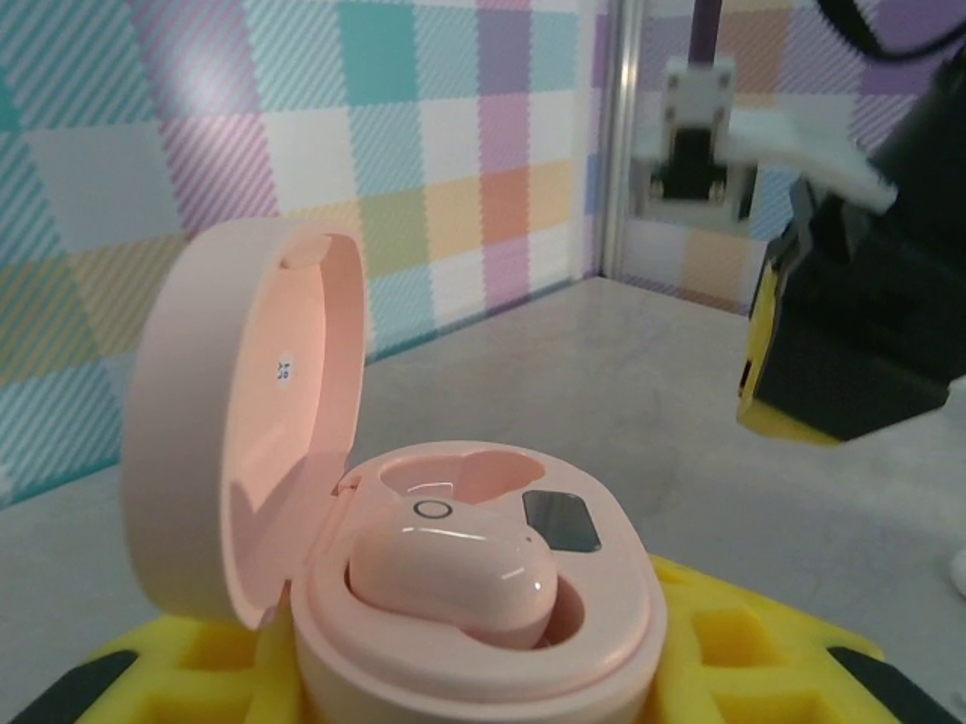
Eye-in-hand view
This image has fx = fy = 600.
The estimate for the length of the seated earbud is 0.021 metres.
The seated earbud located at (444, 561) and the pink charging case located at (222, 392) are 0.025 metres apart.
